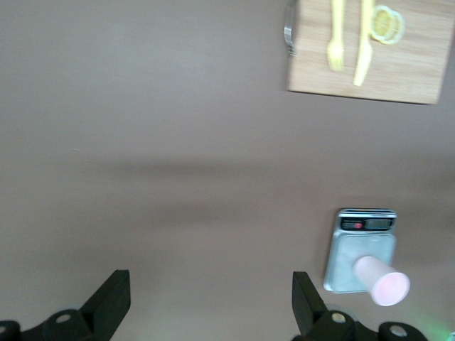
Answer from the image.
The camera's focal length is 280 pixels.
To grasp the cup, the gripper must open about 3 in.
